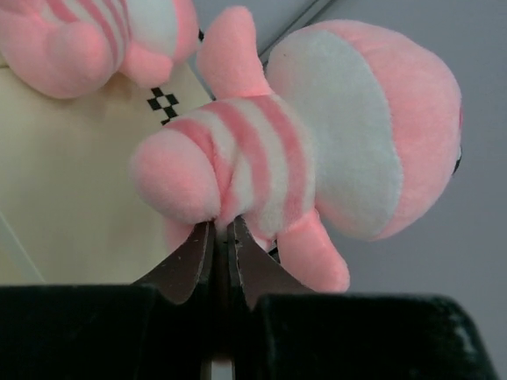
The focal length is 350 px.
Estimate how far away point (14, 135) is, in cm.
22.2
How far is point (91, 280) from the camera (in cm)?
21.1
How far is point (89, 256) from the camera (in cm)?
21.7
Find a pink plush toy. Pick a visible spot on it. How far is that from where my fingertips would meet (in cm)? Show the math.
Where the fingertips would meet: pixel (222, 219), depth ≈ 14.9 cm
Pink plush toy: pixel (346, 138), depth ≈ 15.0 cm
Ahead = object depth − fingertip depth = 15.0 − 14.9 = 0.1 cm
Right of the fingertips ≈ 5.4 cm
Down from the fingertips ≈ -3.5 cm
Distance = √(ahead² + right² + down²) = √(0.1² + 5.4² + (-3.5)²) = 6.4 cm
